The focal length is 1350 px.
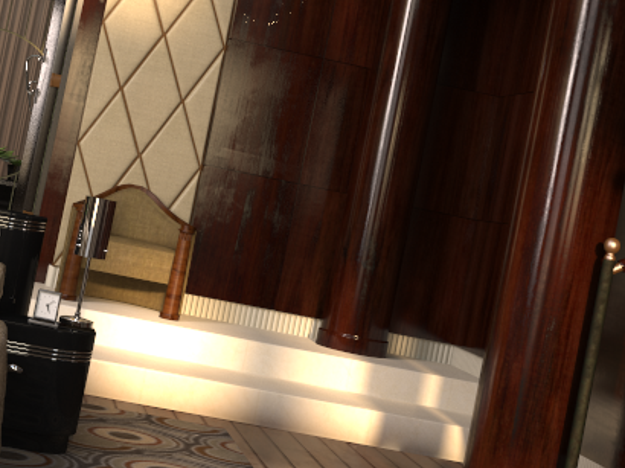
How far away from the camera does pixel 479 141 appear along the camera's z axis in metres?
6.59

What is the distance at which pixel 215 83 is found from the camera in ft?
21.1

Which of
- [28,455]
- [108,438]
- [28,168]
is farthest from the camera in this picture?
[28,168]

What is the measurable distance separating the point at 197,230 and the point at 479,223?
1.35m

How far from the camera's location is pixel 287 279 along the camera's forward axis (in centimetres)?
643

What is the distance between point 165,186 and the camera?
6.39 m

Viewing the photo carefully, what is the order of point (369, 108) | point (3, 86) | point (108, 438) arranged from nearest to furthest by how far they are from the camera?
point (108, 438), point (369, 108), point (3, 86)

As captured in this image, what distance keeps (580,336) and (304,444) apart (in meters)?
1.46

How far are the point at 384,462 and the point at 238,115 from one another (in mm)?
1976

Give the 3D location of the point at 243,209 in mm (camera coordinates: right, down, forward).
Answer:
(-328, -116, 6382)

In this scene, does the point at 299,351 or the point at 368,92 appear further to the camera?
the point at 368,92

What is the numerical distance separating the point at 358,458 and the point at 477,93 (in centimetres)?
222

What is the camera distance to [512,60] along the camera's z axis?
6522 mm

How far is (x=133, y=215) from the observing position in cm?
623

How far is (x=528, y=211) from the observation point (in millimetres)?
4032

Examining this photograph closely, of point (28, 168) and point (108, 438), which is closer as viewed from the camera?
point (108, 438)

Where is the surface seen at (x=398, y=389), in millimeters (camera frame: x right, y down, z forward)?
(365, 662, 5897)

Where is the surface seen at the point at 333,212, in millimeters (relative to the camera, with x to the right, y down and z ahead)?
(96, -103, 6463)

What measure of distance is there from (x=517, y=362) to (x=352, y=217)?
7.39ft

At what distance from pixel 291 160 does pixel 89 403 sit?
1862mm

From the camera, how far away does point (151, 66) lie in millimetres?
6350

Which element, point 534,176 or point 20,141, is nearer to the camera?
point 534,176

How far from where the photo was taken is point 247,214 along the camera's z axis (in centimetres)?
639
